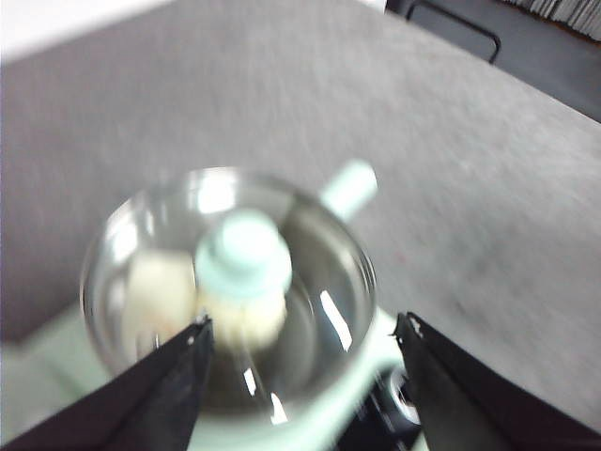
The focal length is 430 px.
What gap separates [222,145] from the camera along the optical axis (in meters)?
0.493

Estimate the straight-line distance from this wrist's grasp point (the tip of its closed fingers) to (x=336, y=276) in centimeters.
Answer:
14.7

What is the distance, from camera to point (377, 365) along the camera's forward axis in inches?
12.28

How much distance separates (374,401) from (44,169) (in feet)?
1.240

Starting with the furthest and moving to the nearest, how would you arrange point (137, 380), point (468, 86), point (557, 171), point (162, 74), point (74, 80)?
point (468, 86) > point (557, 171) > point (162, 74) > point (74, 80) > point (137, 380)

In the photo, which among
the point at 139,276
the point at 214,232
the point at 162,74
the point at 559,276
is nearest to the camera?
the point at 214,232

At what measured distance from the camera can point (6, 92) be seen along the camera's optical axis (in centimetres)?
47.9

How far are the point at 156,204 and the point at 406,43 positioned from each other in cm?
59.7

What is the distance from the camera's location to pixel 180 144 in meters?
0.481

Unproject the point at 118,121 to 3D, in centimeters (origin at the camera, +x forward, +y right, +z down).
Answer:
(48.3, -21.3, -11.7)

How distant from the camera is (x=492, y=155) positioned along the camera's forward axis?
0.578 m

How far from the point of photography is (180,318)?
0.241m

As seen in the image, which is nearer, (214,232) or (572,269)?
(214,232)

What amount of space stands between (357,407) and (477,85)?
1.840 ft

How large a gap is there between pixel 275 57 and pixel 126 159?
279 mm

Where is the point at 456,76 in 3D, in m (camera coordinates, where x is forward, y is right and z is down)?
(0.674, 0.234, -0.235)

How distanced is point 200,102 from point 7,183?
0.225 metres

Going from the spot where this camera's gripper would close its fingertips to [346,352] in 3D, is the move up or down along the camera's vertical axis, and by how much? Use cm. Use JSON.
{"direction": "down", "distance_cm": 4.1}

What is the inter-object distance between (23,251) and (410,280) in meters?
0.358

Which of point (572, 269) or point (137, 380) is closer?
point (137, 380)

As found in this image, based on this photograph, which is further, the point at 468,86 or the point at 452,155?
the point at 468,86

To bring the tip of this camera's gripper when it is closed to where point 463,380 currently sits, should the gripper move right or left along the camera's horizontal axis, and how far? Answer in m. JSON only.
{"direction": "right", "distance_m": 0.029}

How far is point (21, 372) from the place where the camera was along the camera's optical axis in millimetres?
262

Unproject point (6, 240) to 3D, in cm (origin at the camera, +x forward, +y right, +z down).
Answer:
(37.5, -26.4, 1.2)

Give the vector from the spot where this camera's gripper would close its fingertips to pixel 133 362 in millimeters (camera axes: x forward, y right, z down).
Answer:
(90, -88, 38)

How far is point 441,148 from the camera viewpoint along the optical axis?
56.6 centimetres

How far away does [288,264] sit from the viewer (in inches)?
8.98
